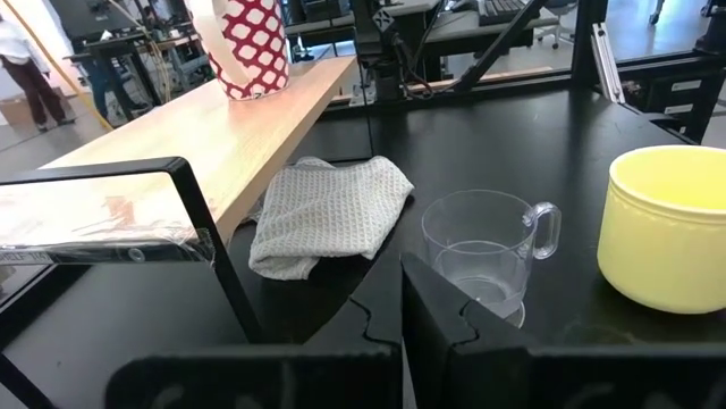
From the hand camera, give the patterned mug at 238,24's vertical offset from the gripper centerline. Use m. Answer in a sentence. The up/down move of the end effector in its own frame that lines it up with the patterned mug at 238,24 is 0.097 m up.
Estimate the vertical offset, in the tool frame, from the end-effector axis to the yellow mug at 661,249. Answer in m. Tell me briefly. Shift 0.042 m down.
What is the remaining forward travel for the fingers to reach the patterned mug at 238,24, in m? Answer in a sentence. Along where the gripper points, the separation between its tips and the patterned mug at 238,24 is 0.252 m.
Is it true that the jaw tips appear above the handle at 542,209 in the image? No.
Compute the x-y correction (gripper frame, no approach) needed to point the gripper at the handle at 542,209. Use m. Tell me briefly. You'd move 0.105 m to the right and 0.027 m down.
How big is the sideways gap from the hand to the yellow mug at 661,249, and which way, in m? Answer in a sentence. The arm's lateral step to align the jaws with the yellow mug at 661,249 is 0.166 m to the right.
